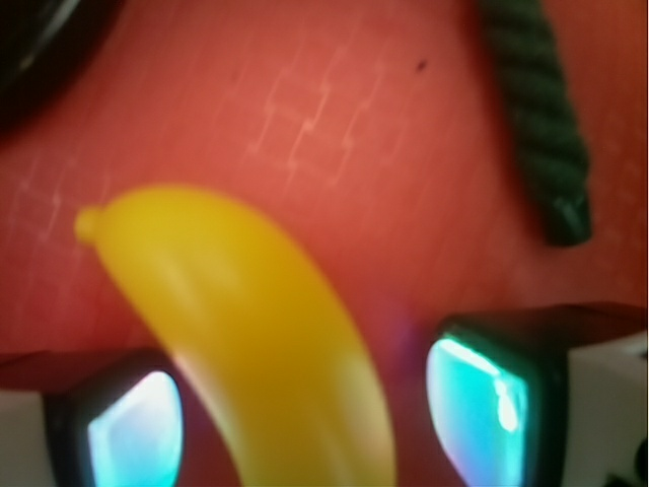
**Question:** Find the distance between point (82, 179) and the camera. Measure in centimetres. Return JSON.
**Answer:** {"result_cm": 6.3}

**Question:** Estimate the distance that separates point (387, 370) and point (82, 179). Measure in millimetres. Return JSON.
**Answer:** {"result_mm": 71}

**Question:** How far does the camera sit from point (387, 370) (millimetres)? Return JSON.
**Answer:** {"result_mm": 65}

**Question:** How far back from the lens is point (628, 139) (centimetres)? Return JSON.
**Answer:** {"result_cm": 6.6}

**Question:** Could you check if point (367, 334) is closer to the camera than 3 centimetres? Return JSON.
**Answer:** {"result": false}

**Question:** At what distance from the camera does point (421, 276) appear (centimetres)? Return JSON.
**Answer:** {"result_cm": 6.5}

